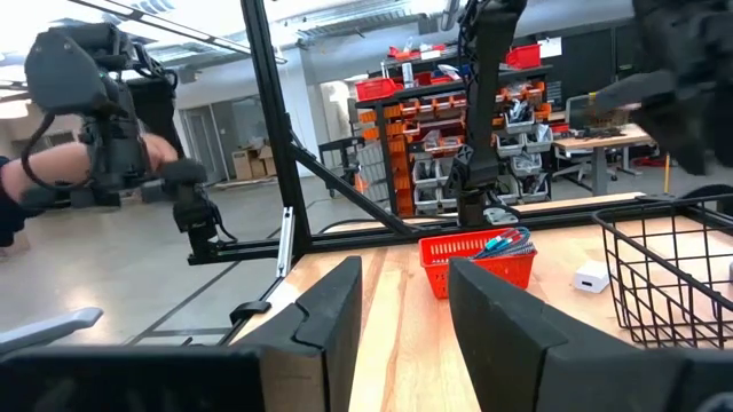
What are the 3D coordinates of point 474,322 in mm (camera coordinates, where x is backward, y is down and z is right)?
(-85, 26, 24)

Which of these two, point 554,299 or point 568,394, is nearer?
point 568,394

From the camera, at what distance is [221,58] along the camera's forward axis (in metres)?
4.58

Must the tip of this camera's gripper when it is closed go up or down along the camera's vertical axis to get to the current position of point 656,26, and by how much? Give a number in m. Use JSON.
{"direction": "up", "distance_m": 0.180}

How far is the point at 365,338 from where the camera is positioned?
457 mm

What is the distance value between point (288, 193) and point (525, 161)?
1635 millimetres

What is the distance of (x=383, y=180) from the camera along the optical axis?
106.54 inches

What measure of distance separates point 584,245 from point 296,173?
20.76 inches

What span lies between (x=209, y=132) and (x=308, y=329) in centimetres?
516.4

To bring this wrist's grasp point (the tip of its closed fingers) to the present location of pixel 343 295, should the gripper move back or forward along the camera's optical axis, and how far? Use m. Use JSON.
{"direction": "back", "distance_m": 0.031}

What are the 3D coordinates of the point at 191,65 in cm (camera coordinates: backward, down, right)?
(-458.2, -175.2, -218.6)

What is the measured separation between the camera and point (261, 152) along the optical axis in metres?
4.78

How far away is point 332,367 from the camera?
0.06 metres

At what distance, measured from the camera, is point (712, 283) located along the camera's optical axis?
0.42 meters

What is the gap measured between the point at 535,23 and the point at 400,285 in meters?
3.95

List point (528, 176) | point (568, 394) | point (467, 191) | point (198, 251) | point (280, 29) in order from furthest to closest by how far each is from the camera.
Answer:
1. point (280, 29)
2. point (528, 176)
3. point (198, 251)
4. point (467, 191)
5. point (568, 394)

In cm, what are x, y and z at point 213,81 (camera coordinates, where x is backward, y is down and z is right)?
(-462.7, -156.6, -193.3)

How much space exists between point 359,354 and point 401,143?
2.26 m

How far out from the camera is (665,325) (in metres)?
0.37

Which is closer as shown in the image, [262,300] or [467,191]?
[262,300]

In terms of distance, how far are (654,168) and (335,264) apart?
3.82 metres

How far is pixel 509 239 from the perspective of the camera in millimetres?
505

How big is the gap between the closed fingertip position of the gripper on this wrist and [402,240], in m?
0.63

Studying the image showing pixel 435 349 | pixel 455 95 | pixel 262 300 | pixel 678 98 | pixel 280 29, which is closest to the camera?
pixel 678 98

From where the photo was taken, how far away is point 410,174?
2623mm

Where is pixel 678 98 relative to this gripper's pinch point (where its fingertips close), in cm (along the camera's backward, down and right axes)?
(-20.1, -11.0, 24.9)

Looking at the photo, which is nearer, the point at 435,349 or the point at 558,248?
the point at 435,349
